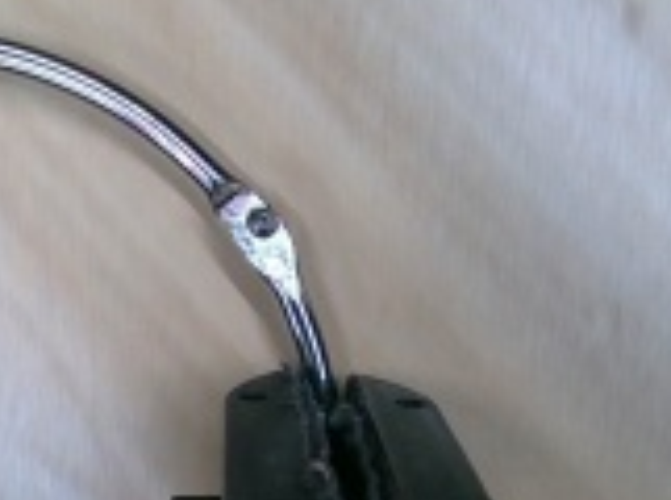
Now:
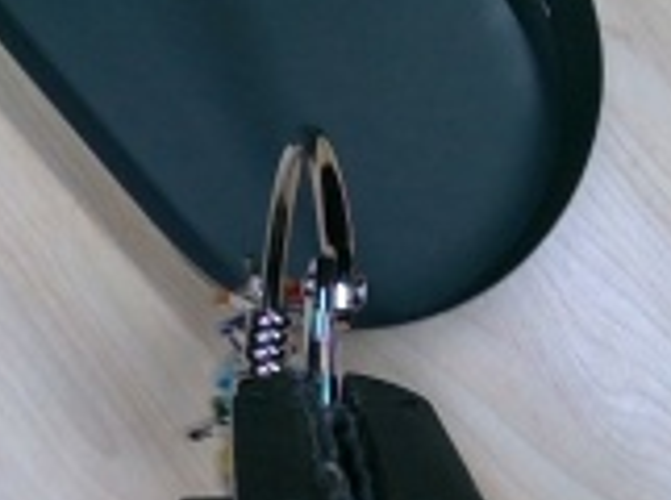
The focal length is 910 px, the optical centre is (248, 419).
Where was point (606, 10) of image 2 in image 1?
out of view
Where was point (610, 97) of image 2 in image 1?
out of view
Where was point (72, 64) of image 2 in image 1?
out of view
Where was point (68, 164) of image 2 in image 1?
out of view
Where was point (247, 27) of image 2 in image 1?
out of view
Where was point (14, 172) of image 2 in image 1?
out of view
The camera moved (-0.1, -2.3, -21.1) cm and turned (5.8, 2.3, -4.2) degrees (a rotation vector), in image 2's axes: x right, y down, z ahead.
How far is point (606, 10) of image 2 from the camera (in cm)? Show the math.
Same point in image 1: out of view, so can't triangulate
Depth by eye ~ 31.6 cm
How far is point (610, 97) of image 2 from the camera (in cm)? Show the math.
Same point in image 1: out of view, so can't triangulate
Depth by eye ~ 31.8 cm
